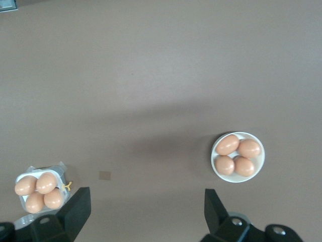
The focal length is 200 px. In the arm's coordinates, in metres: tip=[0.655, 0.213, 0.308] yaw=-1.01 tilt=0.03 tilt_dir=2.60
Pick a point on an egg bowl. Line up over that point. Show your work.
Egg bowl: at (237, 157)
Going straight down, the gripper lands at: (159, 129)
Offset right in the picture: about 0.185 m
Offset up in the picture: about -0.066 m
Picture right, in the arm's axes = (cos(yaw), sin(yaw)) = (cos(-1.01), sin(-1.01)) = (0.532, -0.847)
Picture up, in the arm's axes = (-sin(yaw), cos(yaw)) = (0.847, 0.532)
Move = offset right * picture right + offset up * picture up = 0.185 * (0.532, -0.847) + (-0.066) * (0.847, 0.532) = (0.043, -0.192) m
Goal = tip + move = (0.655, 0.213) + (0.043, -0.192) = (0.698, 0.021) m
Distance to move = sqrt(0.043^2 + (-0.192)^2) = 0.197 m
Already lined up (within 0.02 m)? 0.197 >= 0.02, so no
